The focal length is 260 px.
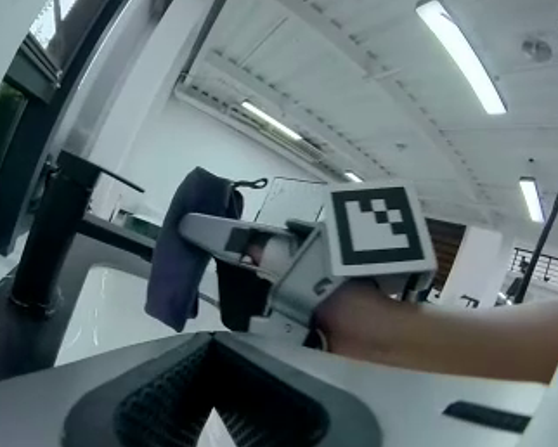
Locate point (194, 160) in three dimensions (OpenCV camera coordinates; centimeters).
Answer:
(-135.8, -105.0, 406.8)

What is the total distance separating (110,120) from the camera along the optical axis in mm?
1403

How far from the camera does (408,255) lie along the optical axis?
158 millimetres

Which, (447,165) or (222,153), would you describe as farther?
(222,153)

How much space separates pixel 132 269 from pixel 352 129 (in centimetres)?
422.3

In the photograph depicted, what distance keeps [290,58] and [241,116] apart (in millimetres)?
1488

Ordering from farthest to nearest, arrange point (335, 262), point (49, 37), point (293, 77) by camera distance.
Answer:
point (293, 77)
point (49, 37)
point (335, 262)

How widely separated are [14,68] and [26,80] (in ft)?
0.30

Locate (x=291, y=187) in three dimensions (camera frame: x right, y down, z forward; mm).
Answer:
(187, -492, 3681)

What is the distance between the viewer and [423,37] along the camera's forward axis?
6.238 ft

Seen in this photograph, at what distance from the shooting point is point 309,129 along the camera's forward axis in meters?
4.22

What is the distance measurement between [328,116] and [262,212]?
183.5 centimetres

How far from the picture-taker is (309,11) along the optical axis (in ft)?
6.55

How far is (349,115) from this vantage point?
3.75 meters

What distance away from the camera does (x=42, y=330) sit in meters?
0.19

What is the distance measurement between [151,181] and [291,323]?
4274mm

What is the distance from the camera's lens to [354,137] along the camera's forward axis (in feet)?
14.41

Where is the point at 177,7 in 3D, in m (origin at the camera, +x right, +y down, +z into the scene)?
(-0.650, -1.580, 1.447)

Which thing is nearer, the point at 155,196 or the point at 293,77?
the point at 293,77

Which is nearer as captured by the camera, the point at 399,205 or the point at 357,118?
the point at 399,205

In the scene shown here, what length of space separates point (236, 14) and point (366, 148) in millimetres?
3091

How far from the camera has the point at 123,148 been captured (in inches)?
59.46

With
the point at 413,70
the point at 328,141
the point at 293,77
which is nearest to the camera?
the point at 413,70
